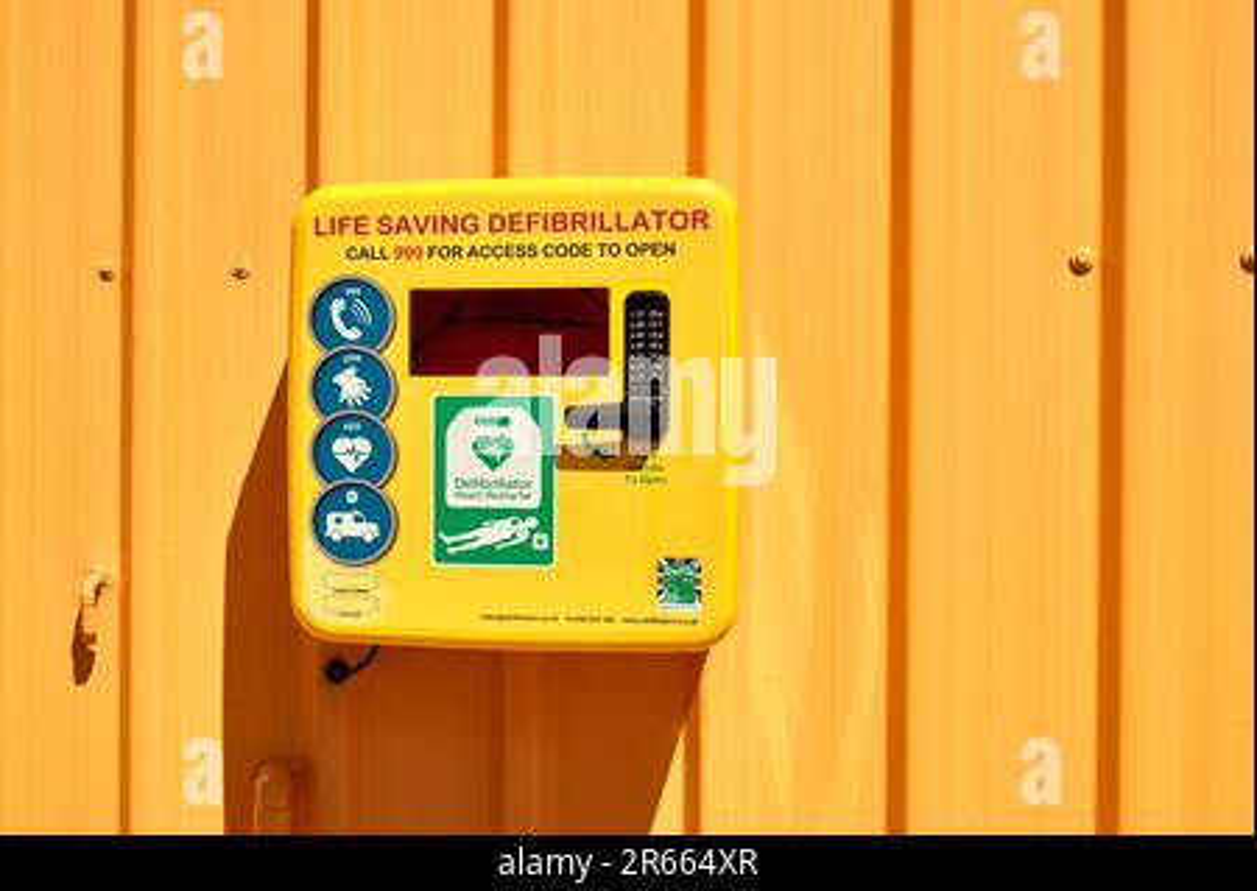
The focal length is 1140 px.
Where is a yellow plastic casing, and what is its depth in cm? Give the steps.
Pixel: (585, 498)
Opposite edges: (518, 180), (534, 643)
Apparent size = sqrt((534 - 518)**2 + (643 - 180)**2) = 463 px
Actual size ~ 39.9 cm
Distance = focal length * actual size / apparent size = 1140 * 39.9 / 463 = 98.2 cm
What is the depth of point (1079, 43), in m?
1.06
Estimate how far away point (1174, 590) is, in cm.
106.6
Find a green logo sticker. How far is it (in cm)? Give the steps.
Pixel: (493, 481)
Opposite edges: (493, 398), (493, 565)
Apparent size = 565 - 398 = 167 px
Actual size ~ 14.4 cm
Distance = focal length * actual size / apparent size = 1140 * 14.4 / 167 = 98.3 cm
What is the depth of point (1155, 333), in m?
1.06
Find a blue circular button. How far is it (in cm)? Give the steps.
Pixel: (350, 314)
Opposite edges: (311, 314), (392, 317)
Apparent size = sqrt((392 - 311)**2 + (317 - 314)**2) = 81 px
Actual size ~ 7.1 cm
Distance = focal length * actual size / apparent size = 1140 * 7.1 / 81 = 99.9 cm
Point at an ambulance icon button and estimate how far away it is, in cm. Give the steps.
Pixel: (353, 523)
Opposite edges: (317, 504), (389, 543)
Apparent size = sqrt((389 - 317)**2 + (543 - 504)**2) = 82 px
Actual size ~ 7.2 cm
Distance = focal length * actual size / apparent size = 1140 * 7.2 / 82 = 100.1 cm
